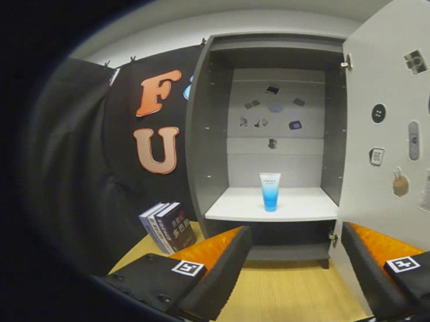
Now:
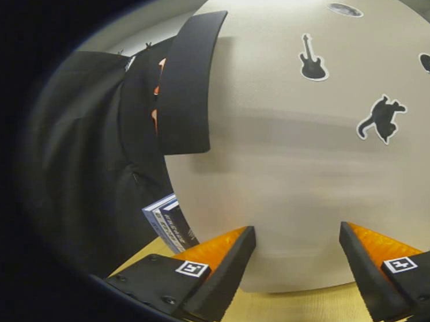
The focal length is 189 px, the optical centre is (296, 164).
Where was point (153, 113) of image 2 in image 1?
[133, 132]
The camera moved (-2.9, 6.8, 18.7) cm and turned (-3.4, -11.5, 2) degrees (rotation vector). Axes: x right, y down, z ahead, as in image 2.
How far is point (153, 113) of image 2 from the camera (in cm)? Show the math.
In image 1: (133, 132)
Lens distortion: too large to triangulate
Depth ≈ 72.4 cm
